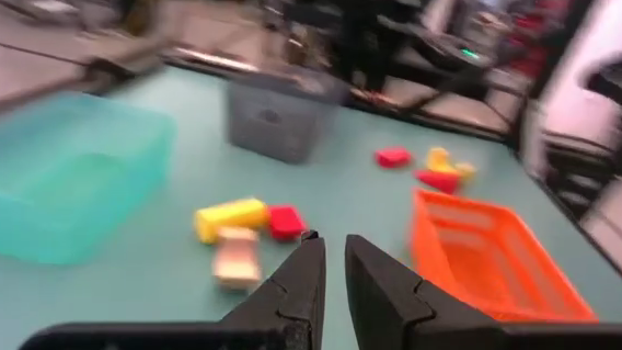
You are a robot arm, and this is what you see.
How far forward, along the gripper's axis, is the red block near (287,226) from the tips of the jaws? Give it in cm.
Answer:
Around 19.0 cm to go.
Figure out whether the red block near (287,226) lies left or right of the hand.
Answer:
That's left.
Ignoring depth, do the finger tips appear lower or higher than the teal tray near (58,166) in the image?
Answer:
The finger tips are lower in the image.
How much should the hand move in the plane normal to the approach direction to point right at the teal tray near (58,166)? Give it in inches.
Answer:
The sideways and vertical offset from the gripper's axis to the teal tray near (58,166) is 10.6 in left and 2.0 in down.
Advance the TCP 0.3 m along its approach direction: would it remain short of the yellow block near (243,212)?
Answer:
No.
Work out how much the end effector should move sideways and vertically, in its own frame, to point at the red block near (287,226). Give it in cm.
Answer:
The in-plane displacement from the gripper axis to the red block near (287,226) amounts to 2.6 cm left and 8.7 cm down.
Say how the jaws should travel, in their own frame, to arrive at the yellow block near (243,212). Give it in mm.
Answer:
The gripper should go 65 mm left, 75 mm down and 195 mm forward.
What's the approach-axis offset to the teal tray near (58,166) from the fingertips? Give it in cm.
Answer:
Close to 25.6 cm.
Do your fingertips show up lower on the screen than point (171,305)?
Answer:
No.
